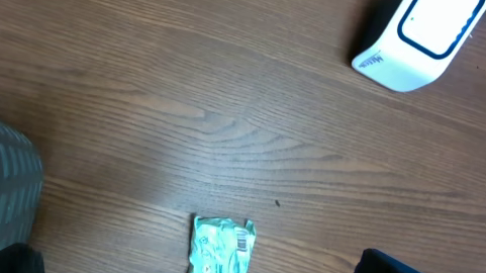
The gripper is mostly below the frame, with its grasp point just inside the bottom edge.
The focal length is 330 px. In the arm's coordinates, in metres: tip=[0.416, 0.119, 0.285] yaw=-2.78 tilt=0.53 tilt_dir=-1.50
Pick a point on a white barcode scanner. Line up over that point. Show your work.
White barcode scanner: pixel (434, 4)
Going straight down, the gripper lands at: (152, 188)
Error right in the picture ≈ 0.300 m
Error up in the picture ≈ 0.206 m
Picture right, in the arm's axes = (cos(yaw), sin(yaw)) = (cos(-2.78), sin(-2.78)) = (-0.935, -0.354)
Picture up, in the arm's axes = (-sin(yaw), cos(yaw)) = (0.354, -0.935)
Move = error right * picture right + error up * picture up = 0.300 * (-0.935, -0.354) + 0.206 * (0.354, -0.935) = (-0.208, -0.299) m
Target = tip + move = (0.416, 0.119) + (-0.208, -0.299) = (0.208, -0.180) m
Length of the move = sqrt((-0.208)^2 + (-0.299)^2) = 0.364 m
Lined up already (within 0.02 m)? 0.364 >= 0.02, so no
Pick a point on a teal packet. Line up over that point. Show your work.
Teal packet: pixel (221, 239)
Going straight down, the gripper lands at: (152, 188)
Error right in the picture ≈ 0.078 m
Error up in the picture ≈ -0.056 m
Picture right, in the arm's axes = (cos(yaw), sin(yaw)) = (cos(-2.78), sin(-2.78)) = (-0.935, -0.354)
Picture up, in the arm's axes = (-sin(yaw), cos(yaw)) = (0.354, -0.935)
Move = error right * picture right + error up * picture up = 0.078 * (-0.935, -0.354) + (-0.056) * (0.354, -0.935) = (-0.093, 0.025) m
Target = tip + move = (0.416, 0.119) + (-0.093, 0.025) = (0.323, 0.144) m
Length of the move = sqrt((-0.093)^2 + 0.025^2) = 0.096 m
Lined up already (within 0.02 m)? 0.096 >= 0.02, so no
